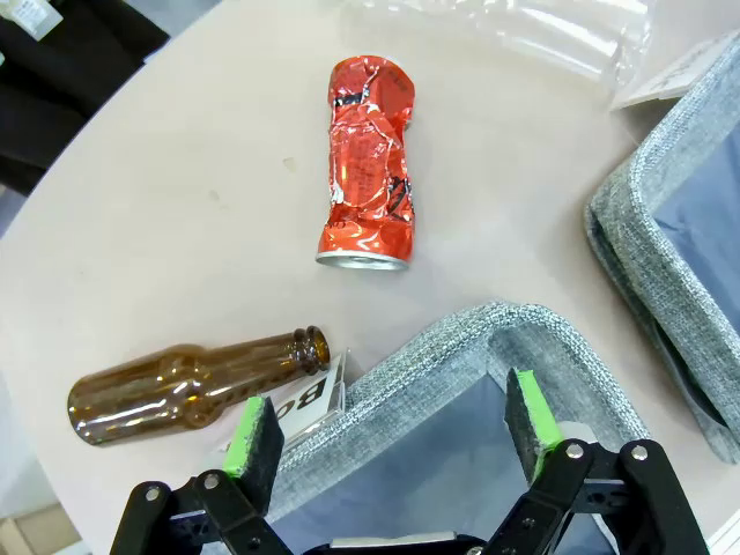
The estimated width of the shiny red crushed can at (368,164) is 4 centimeters.
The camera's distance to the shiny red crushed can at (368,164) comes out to 22 centimeters.
